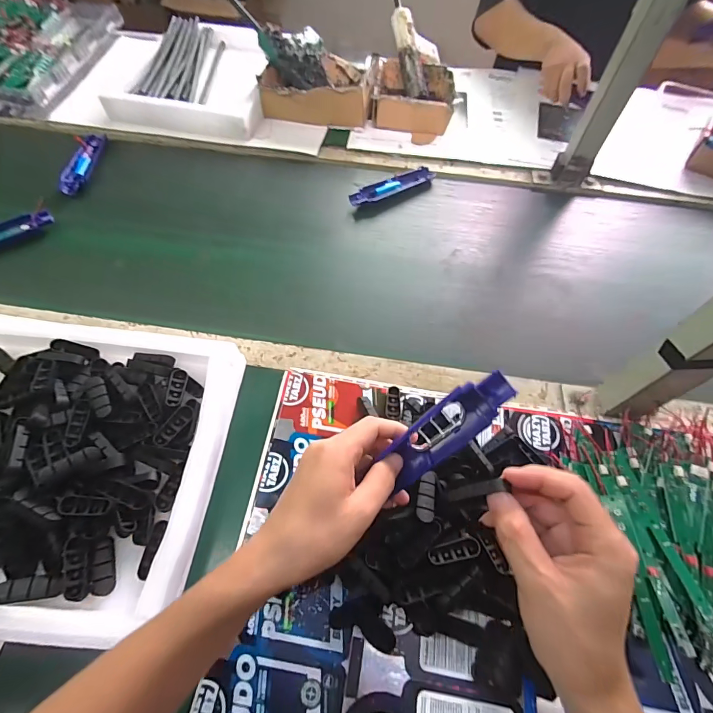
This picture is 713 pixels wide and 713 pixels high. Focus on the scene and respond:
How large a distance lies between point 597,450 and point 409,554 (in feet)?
0.749

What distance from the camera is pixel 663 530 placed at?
353 mm

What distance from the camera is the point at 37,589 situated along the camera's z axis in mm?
320

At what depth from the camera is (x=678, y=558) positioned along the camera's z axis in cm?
34.1

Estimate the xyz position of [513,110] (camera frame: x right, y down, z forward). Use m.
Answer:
(0.344, -0.537, 0.839)

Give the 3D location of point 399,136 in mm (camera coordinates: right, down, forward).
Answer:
(86, -436, 760)

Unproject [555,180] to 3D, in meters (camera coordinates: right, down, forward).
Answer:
(0.367, -0.325, 0.707)

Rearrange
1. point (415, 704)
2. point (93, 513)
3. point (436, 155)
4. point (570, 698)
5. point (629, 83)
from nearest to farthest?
point (570, 698), point (415, 704), point (93, 513), point (629, 83), point (436, 155)

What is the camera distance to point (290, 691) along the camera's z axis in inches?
12.29

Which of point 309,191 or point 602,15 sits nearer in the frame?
point 309,191

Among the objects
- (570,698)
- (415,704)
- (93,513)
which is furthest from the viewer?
(93,513)

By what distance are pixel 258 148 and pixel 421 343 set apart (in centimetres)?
50.5

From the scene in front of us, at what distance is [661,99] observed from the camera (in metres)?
0.920

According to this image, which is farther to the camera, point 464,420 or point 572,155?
point 572,155

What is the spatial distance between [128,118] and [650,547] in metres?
1.038

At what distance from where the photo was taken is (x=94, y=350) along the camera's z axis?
1.479ft

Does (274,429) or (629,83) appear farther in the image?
(629,83)

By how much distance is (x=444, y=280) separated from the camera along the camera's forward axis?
581mm

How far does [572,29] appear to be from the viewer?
800mm

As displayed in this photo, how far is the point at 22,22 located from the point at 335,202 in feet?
3.192

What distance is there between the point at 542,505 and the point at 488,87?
97.0 cm

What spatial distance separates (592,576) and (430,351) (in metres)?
0.348

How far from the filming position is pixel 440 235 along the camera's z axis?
635mm
